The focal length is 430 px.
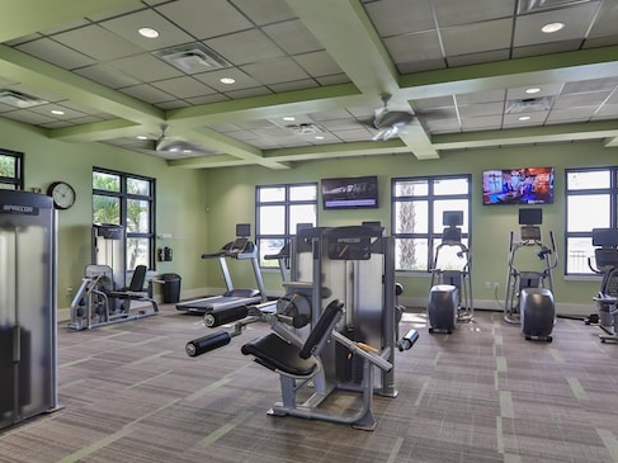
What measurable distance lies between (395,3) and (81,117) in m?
5.07

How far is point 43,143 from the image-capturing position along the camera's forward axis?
700 cm

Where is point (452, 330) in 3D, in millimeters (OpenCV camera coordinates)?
(2059, 1422, 6253)

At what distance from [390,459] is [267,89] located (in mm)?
4377

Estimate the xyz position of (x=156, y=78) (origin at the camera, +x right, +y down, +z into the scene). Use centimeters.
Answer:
(-177, -178, 502)

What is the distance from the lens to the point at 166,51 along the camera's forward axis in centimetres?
431

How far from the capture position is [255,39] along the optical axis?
408 centimetres

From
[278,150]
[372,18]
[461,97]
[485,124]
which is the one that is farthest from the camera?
[278,150]

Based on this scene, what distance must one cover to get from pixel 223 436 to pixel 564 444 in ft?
7.22

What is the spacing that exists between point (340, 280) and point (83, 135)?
17.4 ft

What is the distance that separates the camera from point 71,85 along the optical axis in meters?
4.83

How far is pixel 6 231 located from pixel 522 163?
26.8 ft

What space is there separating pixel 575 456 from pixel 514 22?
10.9 feet

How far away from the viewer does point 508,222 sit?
8334mm

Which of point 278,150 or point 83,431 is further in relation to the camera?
point 278,150

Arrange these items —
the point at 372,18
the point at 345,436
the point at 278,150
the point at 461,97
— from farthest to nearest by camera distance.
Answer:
the point at 278,150 → the point at 461,97 → the point at 372,18 → the point at 345,436

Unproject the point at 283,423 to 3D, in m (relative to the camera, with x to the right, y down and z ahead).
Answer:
(-0.18, 1.38, 3.13)

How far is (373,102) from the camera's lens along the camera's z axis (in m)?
5.46

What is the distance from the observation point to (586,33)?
393 cm

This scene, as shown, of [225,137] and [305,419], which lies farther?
[225,137]

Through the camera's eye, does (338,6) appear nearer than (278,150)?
Yes

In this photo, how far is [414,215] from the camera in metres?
9.02

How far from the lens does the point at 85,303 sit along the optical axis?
6.69 m
